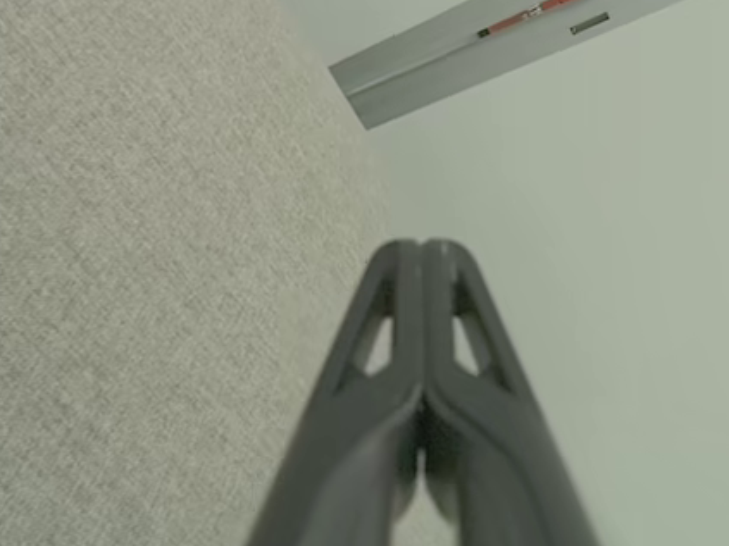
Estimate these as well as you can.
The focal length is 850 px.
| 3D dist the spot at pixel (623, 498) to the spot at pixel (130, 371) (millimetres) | 970 |
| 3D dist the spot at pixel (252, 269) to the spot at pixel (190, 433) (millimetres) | 74 |
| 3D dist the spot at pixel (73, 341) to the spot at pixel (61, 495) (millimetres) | 40 |
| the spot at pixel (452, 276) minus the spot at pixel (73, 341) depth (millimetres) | -130 |
